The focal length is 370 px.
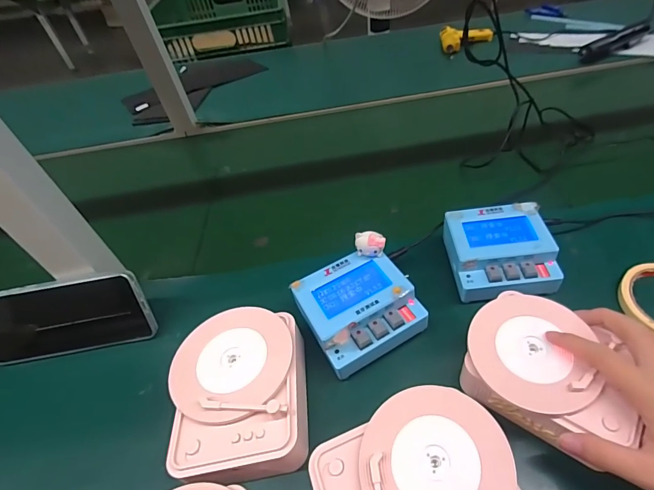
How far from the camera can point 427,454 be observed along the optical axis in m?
0.25

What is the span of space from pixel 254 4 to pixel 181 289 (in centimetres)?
164.6

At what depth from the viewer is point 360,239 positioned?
37.4cm

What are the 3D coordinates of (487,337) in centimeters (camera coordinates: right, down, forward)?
(13.5, 7.8, 29.4)

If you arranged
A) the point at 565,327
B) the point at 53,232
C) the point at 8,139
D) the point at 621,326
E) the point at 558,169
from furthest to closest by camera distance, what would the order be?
the point at 558,169 → the point at 53,232 → the point at 8,139 → the point at 565,327 → the point at 621,326

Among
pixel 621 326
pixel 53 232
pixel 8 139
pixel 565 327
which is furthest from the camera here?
pixel 53 232

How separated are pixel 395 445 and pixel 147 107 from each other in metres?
0.89

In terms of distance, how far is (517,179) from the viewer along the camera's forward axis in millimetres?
544

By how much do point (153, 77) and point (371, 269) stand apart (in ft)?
1.90

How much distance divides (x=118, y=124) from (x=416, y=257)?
848mm

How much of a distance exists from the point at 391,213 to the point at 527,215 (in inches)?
10.99

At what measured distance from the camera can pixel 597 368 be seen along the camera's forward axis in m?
0.25

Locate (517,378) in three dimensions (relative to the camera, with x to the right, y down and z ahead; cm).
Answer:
(14.8, 10.3, 27.0)

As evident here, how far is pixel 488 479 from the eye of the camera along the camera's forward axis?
22.8 cm

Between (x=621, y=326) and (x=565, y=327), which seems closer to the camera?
(x=621, y=326)

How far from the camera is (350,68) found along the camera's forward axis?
0.96 metres

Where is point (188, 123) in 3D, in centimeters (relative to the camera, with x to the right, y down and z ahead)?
(-26.6, -23.8, 75.9)

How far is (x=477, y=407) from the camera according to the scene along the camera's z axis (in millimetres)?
258

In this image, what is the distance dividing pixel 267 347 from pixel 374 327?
9.7 centimetres

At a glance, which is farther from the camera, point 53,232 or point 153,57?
point 153,57

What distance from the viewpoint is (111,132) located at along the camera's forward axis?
3.020ft

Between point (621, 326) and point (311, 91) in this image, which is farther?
point (311, 91)

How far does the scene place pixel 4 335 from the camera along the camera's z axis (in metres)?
0.51
